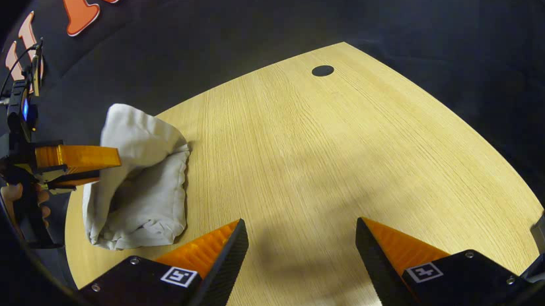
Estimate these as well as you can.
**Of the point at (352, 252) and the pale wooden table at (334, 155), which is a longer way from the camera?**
Farther: the pale wooden table at (334, 155)

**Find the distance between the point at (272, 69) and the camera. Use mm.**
The depth is 520 millimetres.

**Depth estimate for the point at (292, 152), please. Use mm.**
Close to 325 millimetres.

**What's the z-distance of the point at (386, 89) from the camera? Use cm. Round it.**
35 centimetres.

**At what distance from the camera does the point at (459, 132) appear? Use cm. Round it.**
24 centimetres, roughly.

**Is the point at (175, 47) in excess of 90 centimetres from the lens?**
nope

